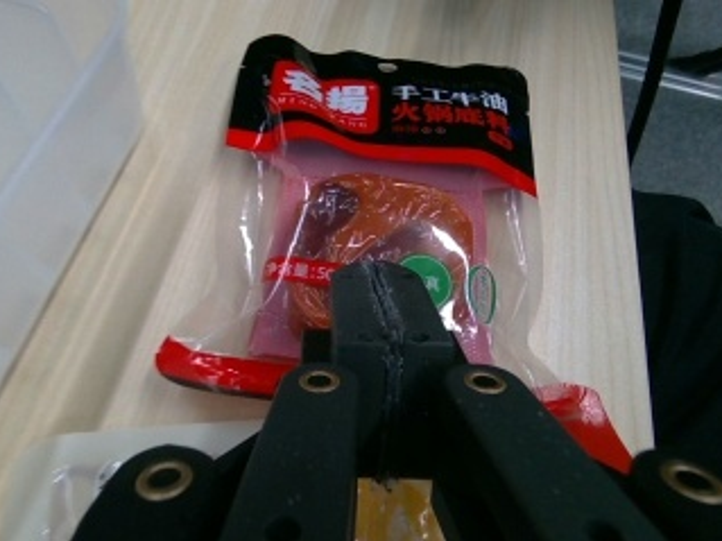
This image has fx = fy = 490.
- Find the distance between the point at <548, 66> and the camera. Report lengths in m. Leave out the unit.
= 0.225
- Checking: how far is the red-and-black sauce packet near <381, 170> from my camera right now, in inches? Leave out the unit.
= 6.4
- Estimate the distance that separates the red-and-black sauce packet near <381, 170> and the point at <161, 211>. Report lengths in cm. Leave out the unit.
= 7.8
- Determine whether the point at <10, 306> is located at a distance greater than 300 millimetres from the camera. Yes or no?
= no
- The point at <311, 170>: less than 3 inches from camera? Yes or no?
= no
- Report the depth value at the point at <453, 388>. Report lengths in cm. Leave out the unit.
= 7.1
